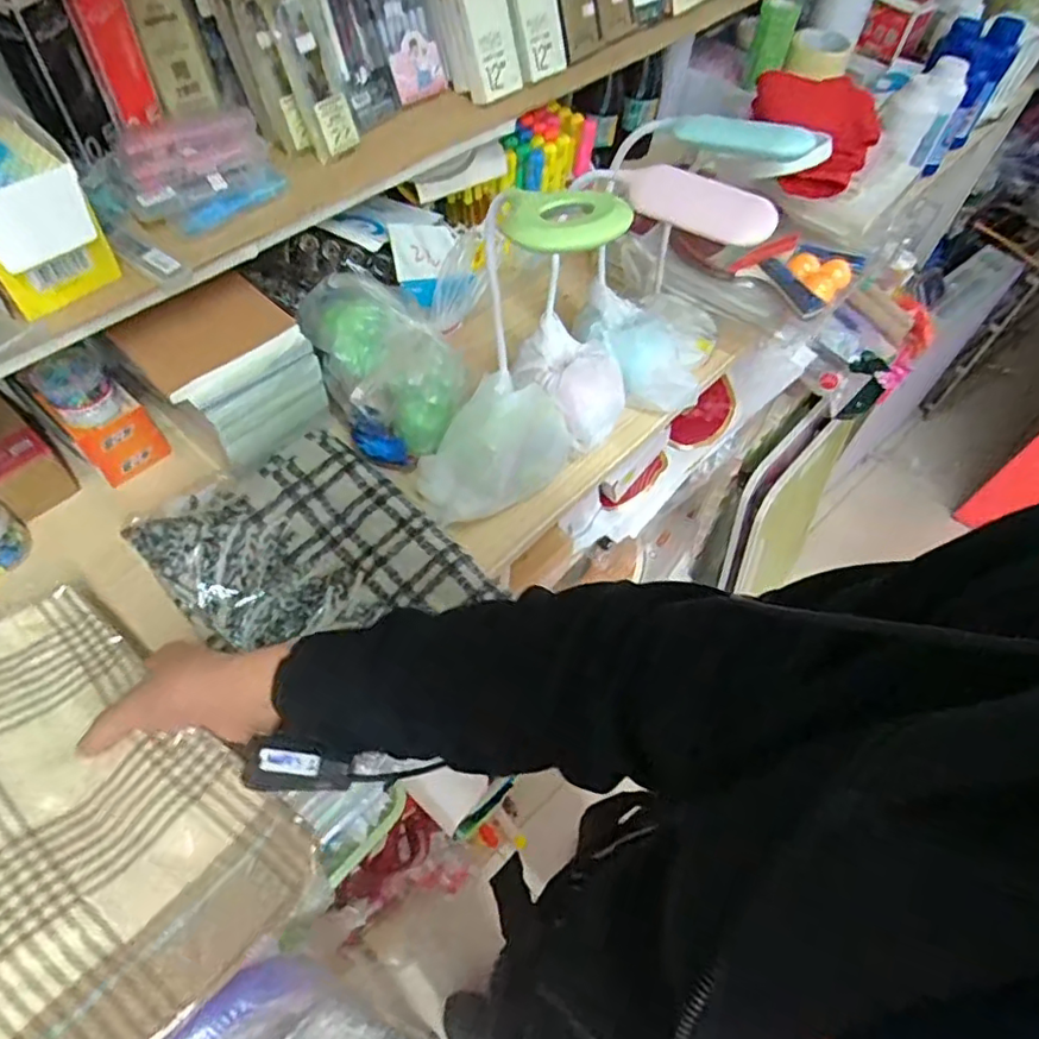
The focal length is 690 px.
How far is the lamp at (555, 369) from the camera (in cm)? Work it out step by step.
Edge pixels: (585, 191), (494, 515)
True size ~ 28.8 cm
Size in pixels = sqrt((585 - 494)**2 + (515 - 191)**2) = 337 px
Distance = focal length * true size / size in pixels = 690 * 28.8 / 337 = 59.0 cm
